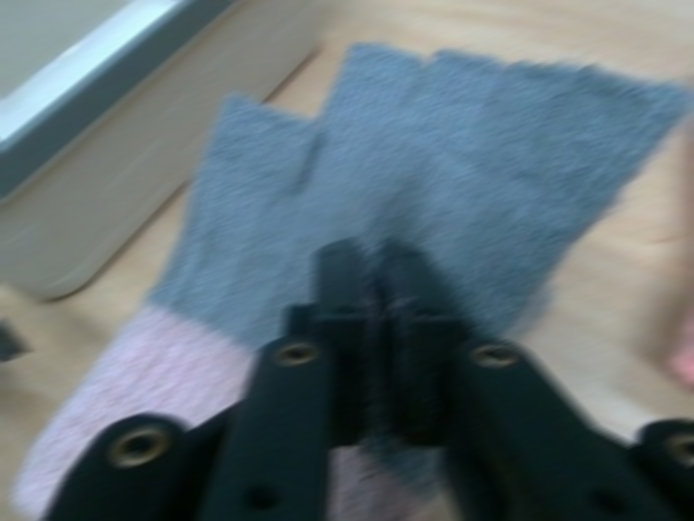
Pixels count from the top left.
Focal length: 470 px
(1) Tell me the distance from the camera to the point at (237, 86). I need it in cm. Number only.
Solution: 25.7
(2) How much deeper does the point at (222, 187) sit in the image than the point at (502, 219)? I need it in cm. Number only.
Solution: 2.0
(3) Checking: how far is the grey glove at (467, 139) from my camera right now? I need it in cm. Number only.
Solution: 10.2
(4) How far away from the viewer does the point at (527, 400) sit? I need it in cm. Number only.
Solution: 6.1
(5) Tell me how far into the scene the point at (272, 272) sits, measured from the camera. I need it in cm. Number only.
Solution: 10.4
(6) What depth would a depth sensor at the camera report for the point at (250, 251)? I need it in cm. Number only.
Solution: 10.7
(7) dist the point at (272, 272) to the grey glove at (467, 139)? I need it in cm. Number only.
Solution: 5.1
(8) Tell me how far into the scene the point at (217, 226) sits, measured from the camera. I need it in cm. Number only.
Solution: 11.1
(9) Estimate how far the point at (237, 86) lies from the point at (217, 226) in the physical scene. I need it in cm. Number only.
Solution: 17.3
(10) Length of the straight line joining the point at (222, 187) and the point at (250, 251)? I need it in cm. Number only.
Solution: 1.9
